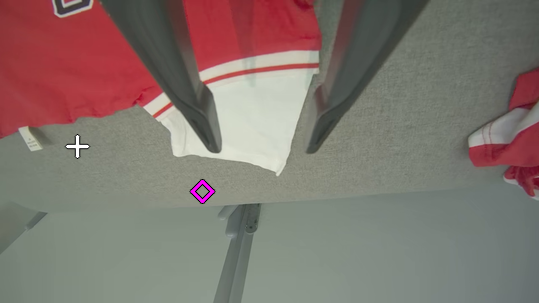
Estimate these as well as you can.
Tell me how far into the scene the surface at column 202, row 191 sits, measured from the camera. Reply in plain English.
The camera depth at the surface at column 202, row 191 is 27.5cm.
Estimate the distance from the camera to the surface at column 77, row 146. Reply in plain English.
Along the camera's viewing axis, the surface at column 77, row 146 is 24.1cm out.
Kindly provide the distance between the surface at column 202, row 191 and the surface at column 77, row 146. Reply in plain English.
Taking depth into account, the surface at column 202, row 191 and the surface at column 77, row 146 are 15.9cm apart.
